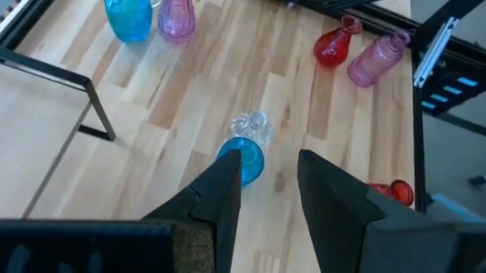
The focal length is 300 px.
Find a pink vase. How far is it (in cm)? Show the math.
Pixel: (177, 19)
Edge pixels: (162, 0), (191, 0)
Span in pixels = 191 − 162 = 29 px
True span ≈ 4.8 cm
Distance from the camera = focal length × true span ÷ span in pixels = 300 × 4.8 ÷ 29 = 49.7 cm
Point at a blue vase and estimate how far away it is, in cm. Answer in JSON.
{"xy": [127, 0], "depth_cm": 44.2}
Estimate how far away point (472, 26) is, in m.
2.309
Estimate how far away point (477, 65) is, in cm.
70.3
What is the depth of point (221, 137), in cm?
49.1
